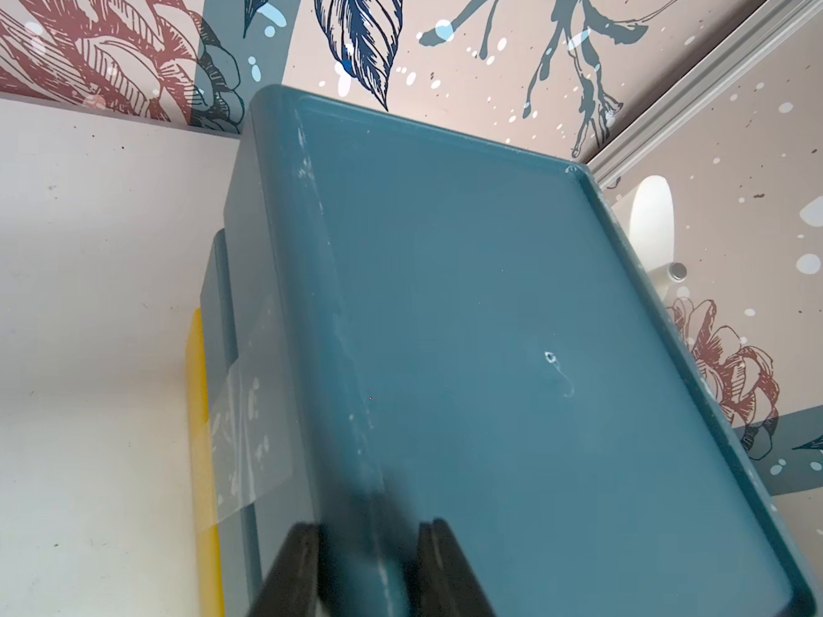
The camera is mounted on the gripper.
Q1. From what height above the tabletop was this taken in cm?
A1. It's 31.7 centimetres up.

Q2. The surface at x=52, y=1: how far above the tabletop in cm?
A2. It's 6.0 centimetres up.

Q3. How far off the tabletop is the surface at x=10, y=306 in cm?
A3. Its height is 0.0 centimetres.

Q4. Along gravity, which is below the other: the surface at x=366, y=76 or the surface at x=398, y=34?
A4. The surface at x=366, y=76 is lower.

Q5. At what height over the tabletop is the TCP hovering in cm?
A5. The drop is 22.1 centimetres.

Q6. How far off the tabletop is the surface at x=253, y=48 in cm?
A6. Its height is 6.7 centimetres.

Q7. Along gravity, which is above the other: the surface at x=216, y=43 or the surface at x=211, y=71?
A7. The surface at x=216, y=43 is higher.

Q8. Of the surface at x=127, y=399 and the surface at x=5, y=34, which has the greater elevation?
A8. The surface at x=5, y=34 is higher.

